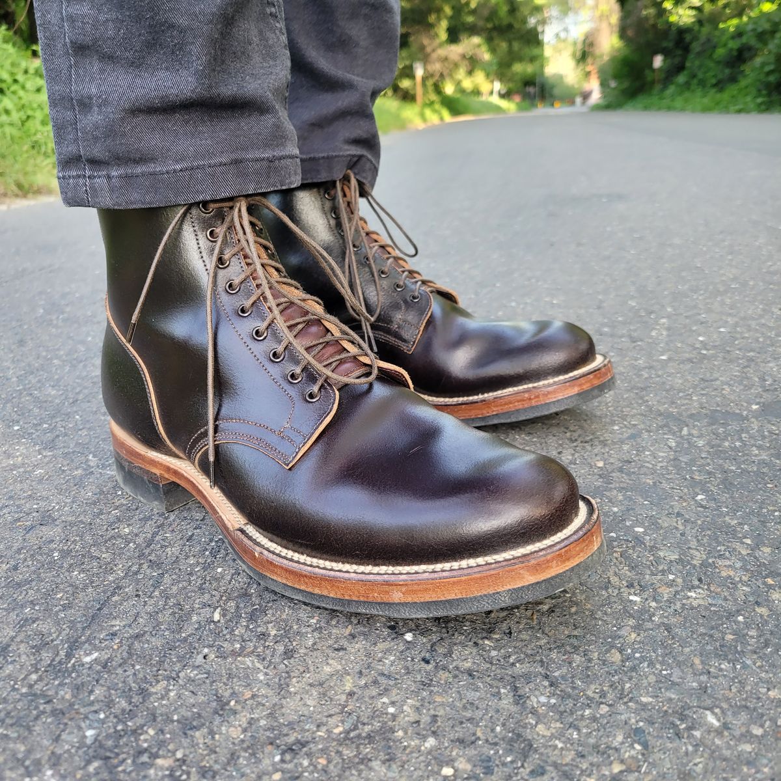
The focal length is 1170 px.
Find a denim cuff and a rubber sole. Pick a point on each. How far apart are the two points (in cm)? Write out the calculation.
Denim cuff: pixel (179, 183), depth ≈ 75.8 cm
Rubber sole: pixel (368, 578), depth ≈ 70.1 cm
Difference in the image plane ≈ 27.5 cm
Depth difference = 75.8 - 70.1 = 5.7 cm
Distance = sqrt(difference in the image plane^2 + depth difference^2) = sqrt(27.5^2 + 5.7^2) = 28.1 cm
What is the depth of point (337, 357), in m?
0.766
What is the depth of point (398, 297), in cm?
96.7
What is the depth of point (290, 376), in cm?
75.7
